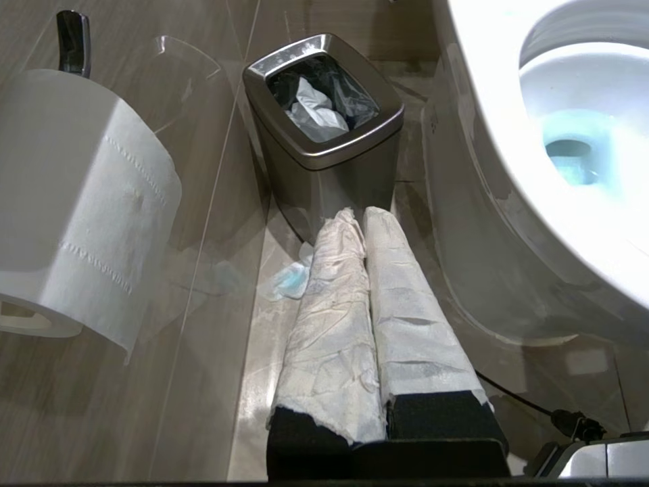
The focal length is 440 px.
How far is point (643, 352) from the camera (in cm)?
73.3
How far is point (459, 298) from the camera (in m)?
0.789
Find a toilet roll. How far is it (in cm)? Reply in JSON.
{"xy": [54, 196], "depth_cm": 17.2}
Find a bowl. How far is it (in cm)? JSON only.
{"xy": [492, 135], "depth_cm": 42.2}
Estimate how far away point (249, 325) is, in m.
0.777
